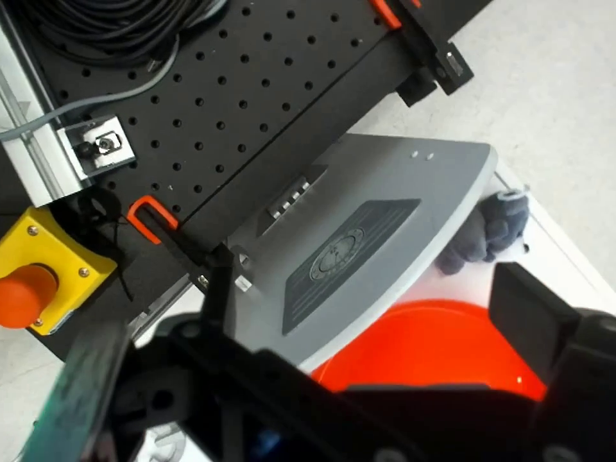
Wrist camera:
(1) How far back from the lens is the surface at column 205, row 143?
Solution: 38.9 cm
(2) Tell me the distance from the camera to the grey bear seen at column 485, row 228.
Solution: 30.4 cm
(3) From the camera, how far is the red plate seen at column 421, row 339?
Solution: 34.1 cm
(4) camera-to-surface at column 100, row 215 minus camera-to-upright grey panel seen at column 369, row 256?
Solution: 7.2 cm
